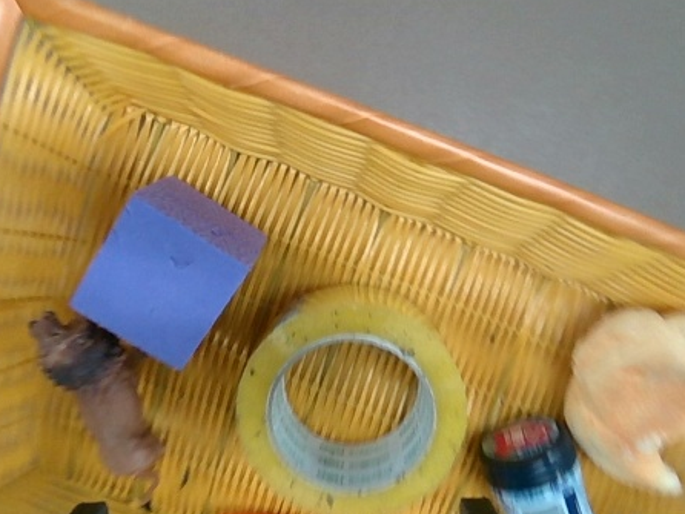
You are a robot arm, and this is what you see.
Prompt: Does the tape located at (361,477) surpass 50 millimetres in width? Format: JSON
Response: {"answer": true}

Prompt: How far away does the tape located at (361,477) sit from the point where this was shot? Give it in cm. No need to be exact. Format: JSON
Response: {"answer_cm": 30}

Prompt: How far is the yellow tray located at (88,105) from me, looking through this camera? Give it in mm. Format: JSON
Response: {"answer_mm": 288}

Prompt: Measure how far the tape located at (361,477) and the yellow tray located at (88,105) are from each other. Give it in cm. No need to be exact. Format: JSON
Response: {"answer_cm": 23}

